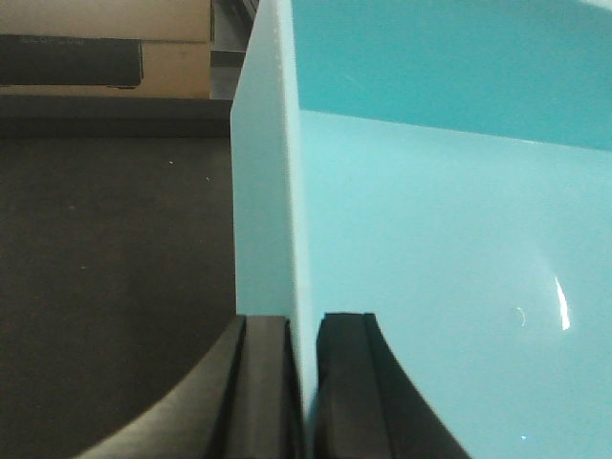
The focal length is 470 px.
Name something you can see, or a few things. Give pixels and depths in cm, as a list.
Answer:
- bin (430,240): 24.0 cm

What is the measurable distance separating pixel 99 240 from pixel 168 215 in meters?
0.10

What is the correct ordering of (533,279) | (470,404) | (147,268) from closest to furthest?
1. (470,404)
2. (533,279)
3. (147,268)

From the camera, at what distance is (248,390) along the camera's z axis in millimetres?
83

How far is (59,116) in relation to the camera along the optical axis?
72.8 centimetres

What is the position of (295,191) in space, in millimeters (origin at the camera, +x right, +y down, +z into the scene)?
(0, -4, 118)

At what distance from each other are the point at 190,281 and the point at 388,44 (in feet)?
1.54

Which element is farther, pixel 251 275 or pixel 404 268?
pixel 404 268

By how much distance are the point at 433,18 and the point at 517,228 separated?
0.410 ft

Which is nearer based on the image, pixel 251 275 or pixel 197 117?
pixel 251 275

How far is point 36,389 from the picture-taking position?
47.4cm

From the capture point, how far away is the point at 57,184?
689mm

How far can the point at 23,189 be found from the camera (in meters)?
0.67

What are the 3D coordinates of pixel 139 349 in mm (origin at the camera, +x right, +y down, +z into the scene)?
(-173, 155, 530)

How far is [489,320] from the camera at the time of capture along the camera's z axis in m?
0.24

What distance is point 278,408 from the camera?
0.256 ft

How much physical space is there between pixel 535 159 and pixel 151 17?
0.65 m

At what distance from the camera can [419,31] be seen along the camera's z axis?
21.2cm
